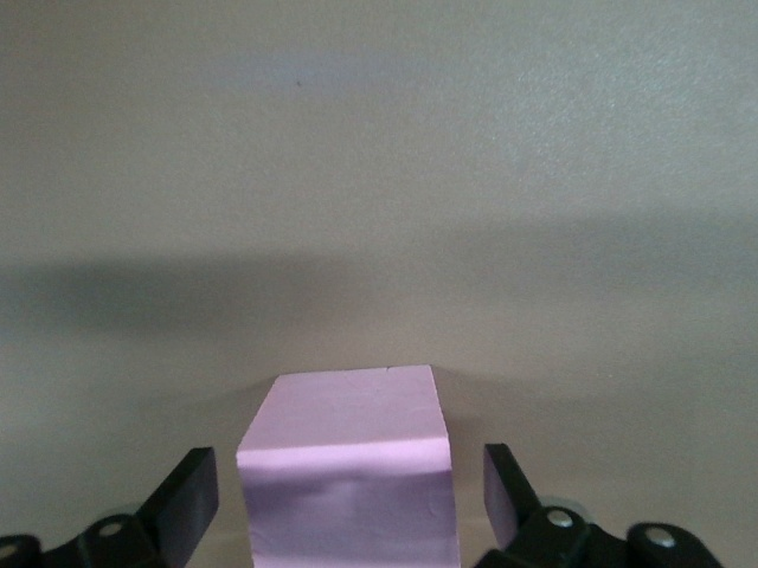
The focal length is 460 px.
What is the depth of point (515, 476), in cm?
12.6
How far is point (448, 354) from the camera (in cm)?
18.2
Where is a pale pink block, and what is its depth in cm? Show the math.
Pixel: (346, 432)
Edges: (241, 479), (451, 465)
Size in the image = sqrt((451 - 241)**2 + (479 - 465)**2) = 210 px
Actual size ~ 5.8 cm
Depth = focal length * actual size / size in the image = 460 * 5.8 / 210 = 12.7 cm
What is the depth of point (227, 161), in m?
0.17
